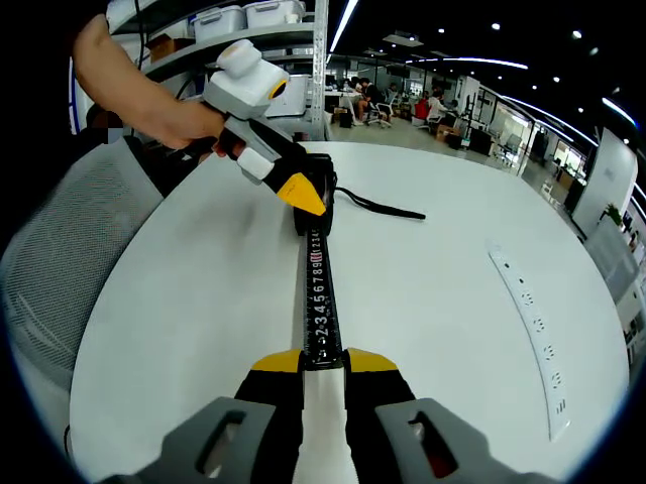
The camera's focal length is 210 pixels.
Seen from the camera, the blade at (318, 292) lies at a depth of 0.152 m.
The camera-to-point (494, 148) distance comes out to 3.385 m.
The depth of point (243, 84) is 0.143 m.
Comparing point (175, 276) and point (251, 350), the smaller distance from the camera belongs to point (251, 350).
